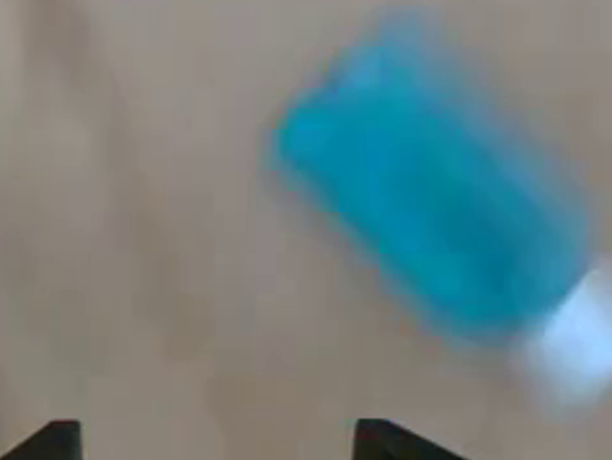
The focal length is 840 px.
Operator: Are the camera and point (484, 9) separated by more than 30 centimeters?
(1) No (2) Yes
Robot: 1
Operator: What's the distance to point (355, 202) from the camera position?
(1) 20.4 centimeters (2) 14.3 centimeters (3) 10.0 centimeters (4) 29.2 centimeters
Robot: 1
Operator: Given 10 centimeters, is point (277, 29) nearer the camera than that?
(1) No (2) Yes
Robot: 1
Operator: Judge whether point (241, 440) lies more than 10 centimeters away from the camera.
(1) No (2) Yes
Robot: 2
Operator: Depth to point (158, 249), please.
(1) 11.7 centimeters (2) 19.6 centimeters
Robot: 2
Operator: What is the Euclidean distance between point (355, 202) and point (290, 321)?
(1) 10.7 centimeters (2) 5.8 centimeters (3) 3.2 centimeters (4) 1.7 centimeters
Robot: 3
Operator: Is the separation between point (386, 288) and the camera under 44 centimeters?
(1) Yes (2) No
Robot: 1
